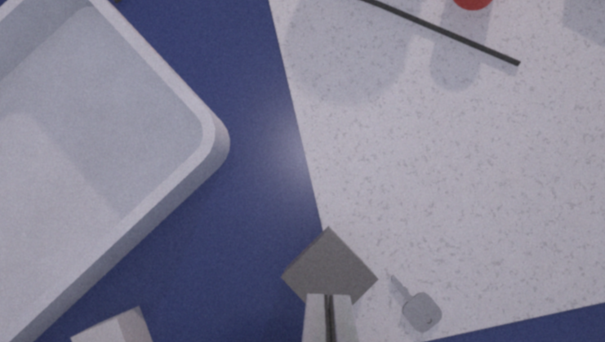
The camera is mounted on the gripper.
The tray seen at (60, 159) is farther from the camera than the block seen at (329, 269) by 55 millimeters.
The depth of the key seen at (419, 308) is 275 millimeters.
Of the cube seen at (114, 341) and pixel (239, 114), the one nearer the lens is the cube seen at (114, 341).
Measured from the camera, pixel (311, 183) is 291 millimeters away.
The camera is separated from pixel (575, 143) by 284 millimeters.
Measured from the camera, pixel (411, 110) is 291 millimeters away.
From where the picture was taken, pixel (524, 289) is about 277 millimeters away.
